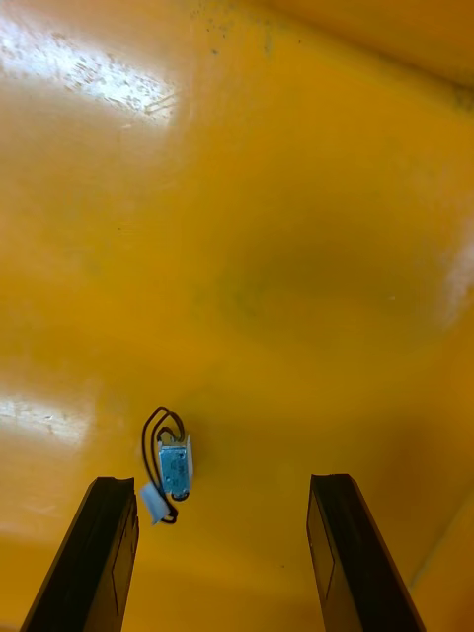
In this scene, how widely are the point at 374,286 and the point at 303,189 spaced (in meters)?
0.043

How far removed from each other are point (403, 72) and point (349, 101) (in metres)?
0.018

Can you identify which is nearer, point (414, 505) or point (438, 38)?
point (438, 38)

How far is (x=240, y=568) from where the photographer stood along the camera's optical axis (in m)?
0.173

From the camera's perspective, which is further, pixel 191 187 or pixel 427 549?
pixel 427 549

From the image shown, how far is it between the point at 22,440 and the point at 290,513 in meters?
0.113

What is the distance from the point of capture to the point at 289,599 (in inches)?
7.09

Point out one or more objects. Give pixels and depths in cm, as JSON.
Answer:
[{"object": "black lead", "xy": [175, 466], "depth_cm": 14.0}]

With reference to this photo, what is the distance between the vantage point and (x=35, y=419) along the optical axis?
0.477 feet

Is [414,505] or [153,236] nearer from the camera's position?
[153,236]

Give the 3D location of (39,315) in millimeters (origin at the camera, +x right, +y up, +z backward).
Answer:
(-65, -3, -133)

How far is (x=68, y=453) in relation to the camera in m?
0.151

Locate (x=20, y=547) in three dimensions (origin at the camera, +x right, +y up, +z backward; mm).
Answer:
(-89, -103, -164)

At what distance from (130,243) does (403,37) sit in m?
0.104

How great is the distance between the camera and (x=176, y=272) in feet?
0.430

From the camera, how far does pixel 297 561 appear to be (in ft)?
0.568

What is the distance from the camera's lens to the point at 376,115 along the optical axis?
12.0cm

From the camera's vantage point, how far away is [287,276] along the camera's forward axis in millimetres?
134
